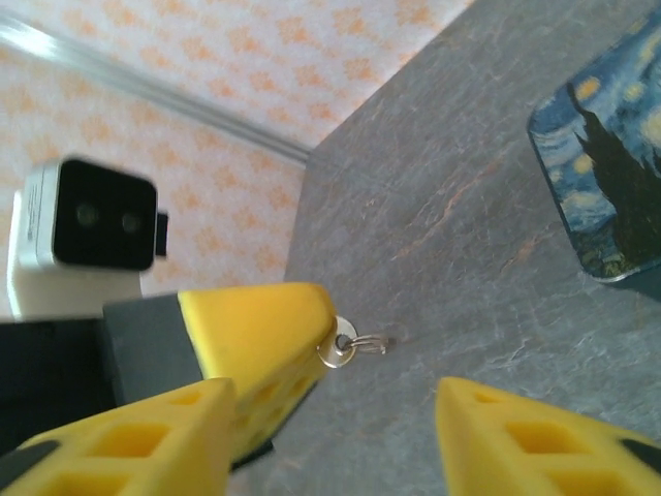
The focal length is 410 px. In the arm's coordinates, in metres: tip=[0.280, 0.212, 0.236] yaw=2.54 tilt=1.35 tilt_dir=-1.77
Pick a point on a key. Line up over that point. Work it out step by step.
Key: pixel (340, 347)
Spot straight below the gripper: right of the picture
Error right in the picture ≈ -0.014 m
Error up in the picture ≈ 0.019 m
Picture right, in the arm's axes = (cos(yaw), sin(yaw)) = (cos(2.54), sin(2.54)) = (-0.824, 0.566)
Picture up, in the arm's axes = (-sin(yaw), cos(yaw)) = (-0.566, -0.824)
Move = error right · picture right + error up · picture up = -0.014 · (-0.824, 0.566) + 0.019 · (-0.566, -0.824) = (0.001, -0.024) m
New position = tip + move = (0.280, 0.212) + (0.001, -0.024) = (0.281, 0.188) m
Length of the move = √(0.001² + (-0.024)²) = 0.024 m
Lined up before moving (within 0.02 m)? 0.024 ≥ 0.02, so no
